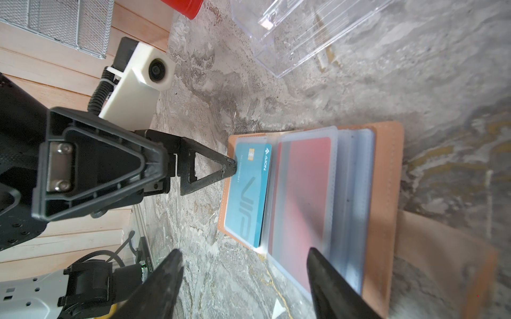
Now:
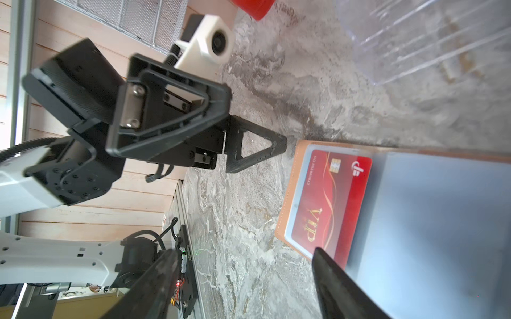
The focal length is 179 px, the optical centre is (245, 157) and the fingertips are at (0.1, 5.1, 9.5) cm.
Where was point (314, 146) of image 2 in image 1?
[240, 139]
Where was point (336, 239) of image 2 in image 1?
[258, 220]
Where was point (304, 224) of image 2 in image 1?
[237, 212]
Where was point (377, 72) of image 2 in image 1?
[278, 65]
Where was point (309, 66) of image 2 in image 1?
[232, 62]
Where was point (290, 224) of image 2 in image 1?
[227, 215]
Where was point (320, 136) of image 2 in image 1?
[244, 128]
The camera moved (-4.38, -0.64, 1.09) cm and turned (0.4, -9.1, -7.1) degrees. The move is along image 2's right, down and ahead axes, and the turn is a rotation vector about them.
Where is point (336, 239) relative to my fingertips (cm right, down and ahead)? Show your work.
Match in image 1: (258, 220)
Lens distortion: small
Corrected for the turn = (258, 220) rotated by (-0.4, 9.1, 7.1) degrees = (279, 226)
Shift in x = 279 - 336 = -57 px
Pixels from centre = 279 - 245 = 34 px
Depth = (focal length * move right - pixels from centre * move ahead) / shift = (179 * (-4.38) - 34 * 1.09) / (-57) = (-784.02 - 37.06) / (-57) = -821.08 / (-57) = 14.4 cm
Right of the camera: about 7.4 cm
Down from the camera: about 6.2 cm
Offset = (right, down, depth) - fingertips = (7.4, 6.2, 14.4) - (0.1, 5.1, 9.5) = (7.3, 1.1, 4.9) cm
Would the fingertips close on that exact spot? no
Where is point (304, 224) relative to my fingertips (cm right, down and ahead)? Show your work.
Match in image 1: (237, 212)
Lens distortion: small
Corrected for the turn = (237, 212) rotated by (-0.4, 9.1, 7.1) degrees = (259, 214)
Shift in x = 259 - 304 = -45 px
Pixels from centre = 259 - 245 = 14 px
Depth = (focal length * move right - pixels from centre * move ahead) / shift = (179 * (-4.38) - 14 * 1.09) / (-45) = (-784.02 - 15.26) / (-45) = -799.28 / (-45) = 17.8 cm
Right of the camera: about 5.9 cm
Down from the camera: about 6.3 cm
Offset = (right, down, depth) - fingertips = (5.9, 6.3, 17.8) - (0.1, 5.1, 9.5) = (5.8, 1.2, 8.3) cm
Would the fingertips close on that exact spot? no
